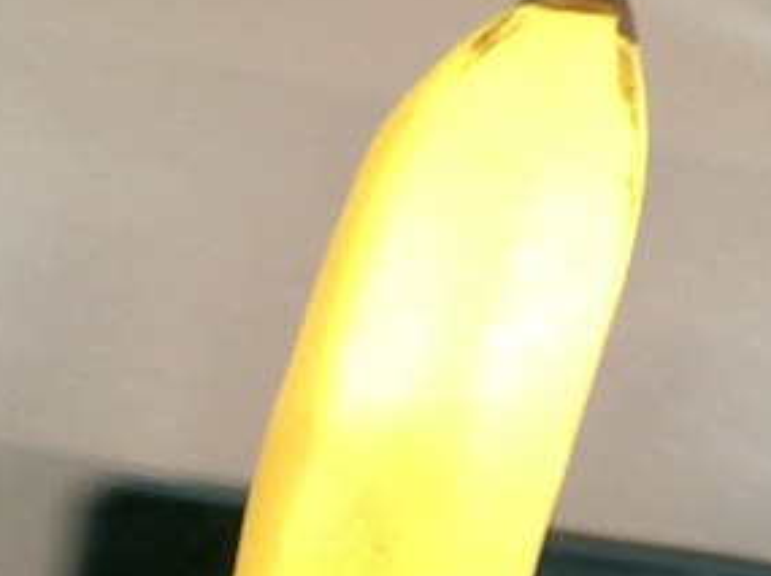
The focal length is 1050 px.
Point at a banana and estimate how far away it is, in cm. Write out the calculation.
Position in the image: (447, 352)
Edge pixels: (259, 463), (544, 529)
Size in the image = √((544 − 259)² + (529 − 463)²) = 293 px
True size ≈ 3.5 cm
Depth = focal length × true size ÷ size in the image = 1050 × 3.5 ÷ 293 = 12.5 cm
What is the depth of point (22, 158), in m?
0.394
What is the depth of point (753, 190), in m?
0.419
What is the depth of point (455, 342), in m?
0.118
